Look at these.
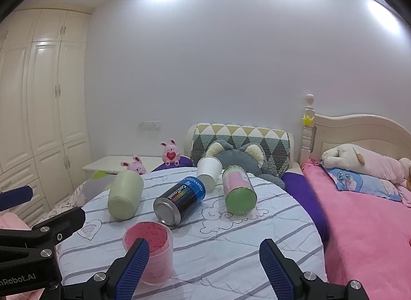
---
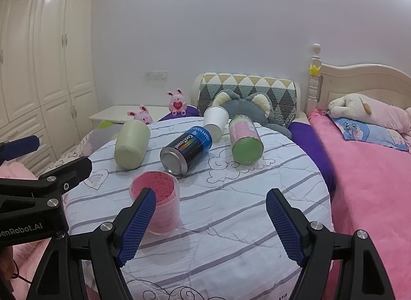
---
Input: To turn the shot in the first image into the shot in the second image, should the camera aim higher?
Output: No.
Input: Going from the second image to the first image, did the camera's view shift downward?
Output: No.
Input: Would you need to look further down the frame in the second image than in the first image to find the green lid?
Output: No.
